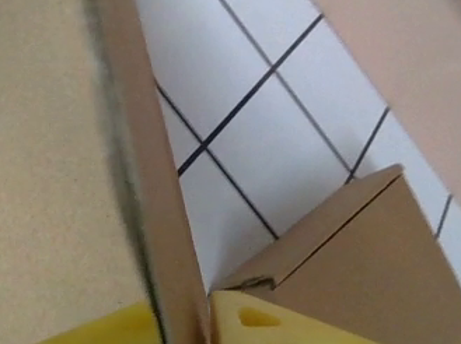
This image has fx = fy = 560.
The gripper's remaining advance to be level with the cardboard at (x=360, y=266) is 16.9 cm.
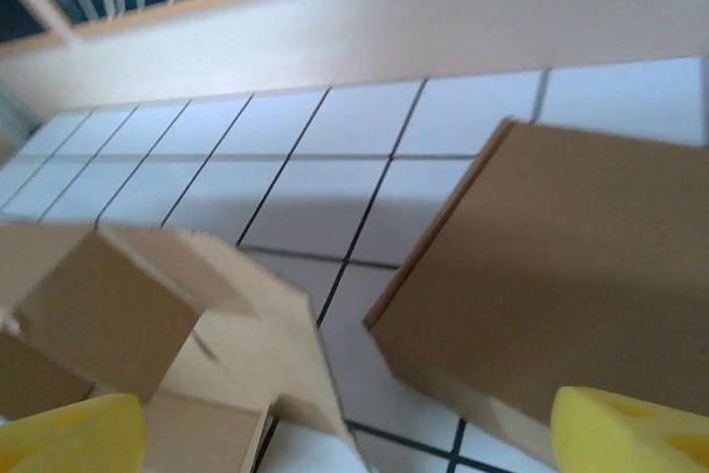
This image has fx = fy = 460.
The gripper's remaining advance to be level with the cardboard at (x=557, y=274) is 10.4 cm.
